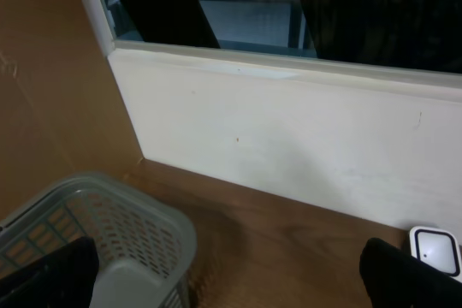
I need to move sideways to line up with the grey plastic basket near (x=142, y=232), and the move is 154 mm left.
The forward offset of the grey plastic basket from the gripper's fingertips along the approach axis is 319 mm.
